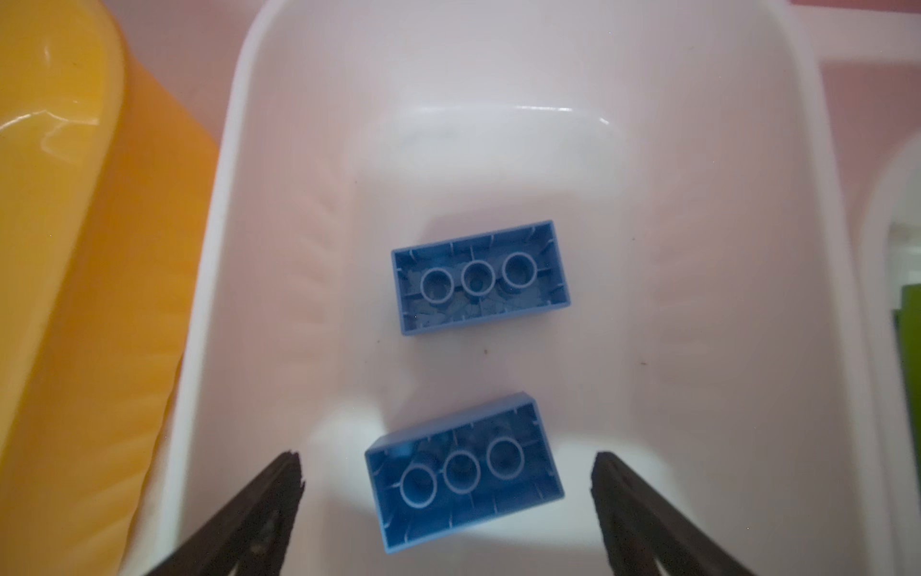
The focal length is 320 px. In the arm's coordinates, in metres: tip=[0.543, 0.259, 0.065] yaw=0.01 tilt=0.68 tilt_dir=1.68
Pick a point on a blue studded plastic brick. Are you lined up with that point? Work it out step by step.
Blue studded plastic brick: pixel (465, 469)
Where the gripper would land, going straight down: (444, 449)
Gap right in the image ~ 0.008 m
Gap up in the image ~ -0.006 m
Image right, in the arm's axes = (cos(yaw), sin(yaw)) = (cos(0.01), sin(0.01)) = (1.000, 0.010)
Image up, in the arm's axes = (-sin(yaw), cos(yaw)) = (-0.010, 1.000)
Move = gap right * image right + gap up * image up = 0.008 * (1.000, 0.010) + (-0.006) * (-0.010, 1.000) = (0.008, -0.006) m
Goal = tip + move = (0.543, 0.259) + (0.008, -0.006) = (0.551, 0.253) m
Distance to move = sqrt(0.008**2 + (-0.006)**2) = 0.010 m
Lined up (within 0.02 m)? 0.010 < 0.02, so yes
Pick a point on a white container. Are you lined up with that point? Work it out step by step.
White container: pixel (423, 121)
Where the gripper would land, going straight down: (444, 449)
Gap right in the image ~ -0.010 m
Gap up in the image ~ 0.135 m
Image right, in the arm's axes = (cos(yaw), sin(yaw)) = (cos(0.01), sin(0.01)) = (1.000, 0.010)
Image up, in the arm's axes = (-sin(yaw), cos(yaw)) = (-0.010, 1.000)
Move = gap right * image right + gap up * image up = -0.010 * (1.000, 0.010) + 0.135 * (-0.010, 1.000) = (-0.011, 0.135) m
Goal = tip + move = (0.543, 0.259) + (-0.011, 0.135) = (0.532, 0.394) m
Distance to move = sqrt((-0.011)**2 + 0.135**2) = 0.135 m
Lined up (within 0.02 m)? 0.135 >= 0.02, so no
